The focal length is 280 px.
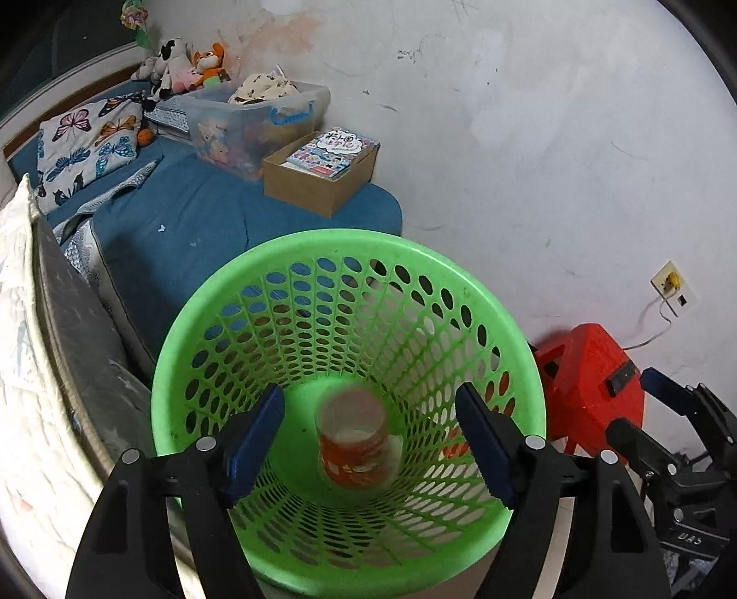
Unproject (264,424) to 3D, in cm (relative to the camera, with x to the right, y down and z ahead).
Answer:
(-3.6, 3.8, 8.9)

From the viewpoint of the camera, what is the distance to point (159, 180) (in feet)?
2.128

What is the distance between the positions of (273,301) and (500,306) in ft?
0.634

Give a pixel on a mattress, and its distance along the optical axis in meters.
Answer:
[193, 221], 0.570 meters

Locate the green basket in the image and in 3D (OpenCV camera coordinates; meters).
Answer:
(202, 341), at (-0.115, 0.019, 0.173)

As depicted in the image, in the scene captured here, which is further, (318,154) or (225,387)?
(318,154)

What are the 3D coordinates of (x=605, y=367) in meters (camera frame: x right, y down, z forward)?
(0.515, 0.116, 0.447)

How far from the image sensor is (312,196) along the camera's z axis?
2.022 ft

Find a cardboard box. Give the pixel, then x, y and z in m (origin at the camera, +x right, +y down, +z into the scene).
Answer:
(313, 189), at (-0.125, -0.287, 0.601)

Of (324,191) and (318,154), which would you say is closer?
(324,191)

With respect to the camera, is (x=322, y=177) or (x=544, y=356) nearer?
(x=322, y=177)

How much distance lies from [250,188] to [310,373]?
56.2 centimetres

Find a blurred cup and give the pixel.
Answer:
[353,444]

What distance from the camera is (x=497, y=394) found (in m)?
0.212

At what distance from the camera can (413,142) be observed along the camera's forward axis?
25.45 inches

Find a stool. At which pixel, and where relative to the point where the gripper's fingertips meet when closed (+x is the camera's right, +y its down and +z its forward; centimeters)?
(594,377), offset (45.5, 9.3, 29.4)

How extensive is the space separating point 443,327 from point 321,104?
754 millimetres

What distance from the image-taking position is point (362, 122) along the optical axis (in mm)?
676

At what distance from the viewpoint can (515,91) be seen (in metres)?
0.415

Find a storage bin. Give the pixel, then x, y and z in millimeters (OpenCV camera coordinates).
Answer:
[258,115], at (-265, -481, 528)

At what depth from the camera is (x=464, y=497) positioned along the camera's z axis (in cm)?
17.0

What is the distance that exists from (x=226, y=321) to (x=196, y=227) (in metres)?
0.516

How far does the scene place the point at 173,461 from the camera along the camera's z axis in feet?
0.202
